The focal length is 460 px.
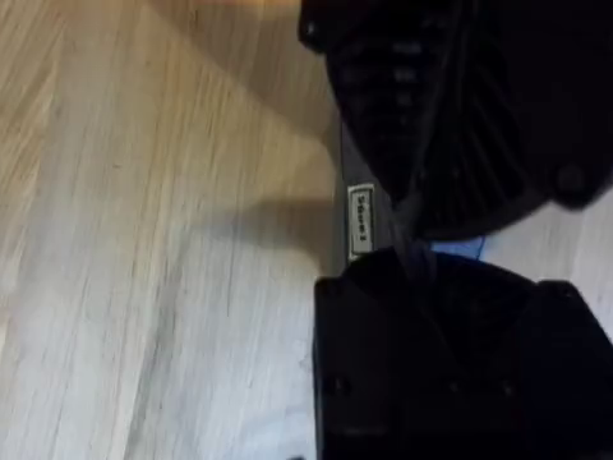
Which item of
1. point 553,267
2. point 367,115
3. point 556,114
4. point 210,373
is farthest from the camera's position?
point 210,373

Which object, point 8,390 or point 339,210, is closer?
point 339,210

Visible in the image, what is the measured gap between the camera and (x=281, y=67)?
0.276 metres

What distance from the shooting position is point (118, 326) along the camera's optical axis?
11.19 inches

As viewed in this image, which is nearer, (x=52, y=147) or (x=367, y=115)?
(x=367, y=115)

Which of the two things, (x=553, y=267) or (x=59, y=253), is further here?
(x=59, y=253)

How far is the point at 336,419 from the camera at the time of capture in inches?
4.32

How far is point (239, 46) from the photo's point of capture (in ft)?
0.917

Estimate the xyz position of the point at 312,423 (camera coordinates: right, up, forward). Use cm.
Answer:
(0.3, -11.3, 27.0)

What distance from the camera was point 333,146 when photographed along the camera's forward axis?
0.892ft

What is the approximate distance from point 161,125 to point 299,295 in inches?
5.23

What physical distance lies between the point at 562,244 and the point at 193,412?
0.233 meters

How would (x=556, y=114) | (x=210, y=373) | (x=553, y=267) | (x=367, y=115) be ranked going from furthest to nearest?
(x=210, y=373)
(x=553, y=267)
(x=367, y=115)
(x=556, y=114)

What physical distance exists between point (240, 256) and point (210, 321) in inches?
1.71

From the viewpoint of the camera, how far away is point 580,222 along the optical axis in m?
0.256

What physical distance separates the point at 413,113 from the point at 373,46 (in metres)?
0.022

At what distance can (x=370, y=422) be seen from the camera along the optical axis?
0.356 feet

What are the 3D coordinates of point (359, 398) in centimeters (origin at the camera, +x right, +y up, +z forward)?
(1.3, -4.2, 11.6)

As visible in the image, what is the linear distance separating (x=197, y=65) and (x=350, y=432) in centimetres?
24.0

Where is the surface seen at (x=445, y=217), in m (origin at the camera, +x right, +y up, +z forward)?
(0.049, 0.004, 0.166)

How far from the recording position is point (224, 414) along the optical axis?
0.276 m

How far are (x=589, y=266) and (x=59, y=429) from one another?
1.073ft

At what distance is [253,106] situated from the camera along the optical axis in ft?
0.911
